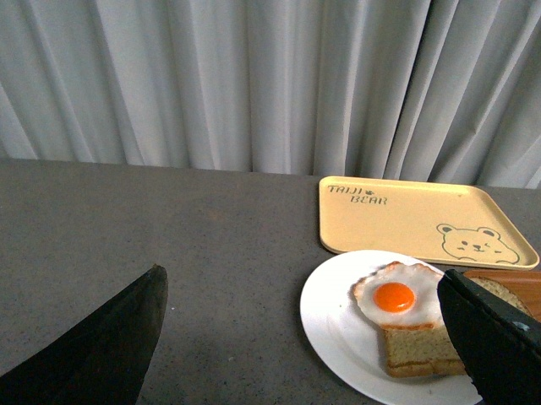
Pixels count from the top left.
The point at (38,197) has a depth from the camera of 62 centimetres.
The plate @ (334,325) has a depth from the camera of 37 centimetres.
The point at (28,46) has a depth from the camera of 61 centimetres.
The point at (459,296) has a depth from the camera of 9 centimetres.
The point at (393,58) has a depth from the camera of 56 centimetres.
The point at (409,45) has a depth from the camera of 53 centimetres.
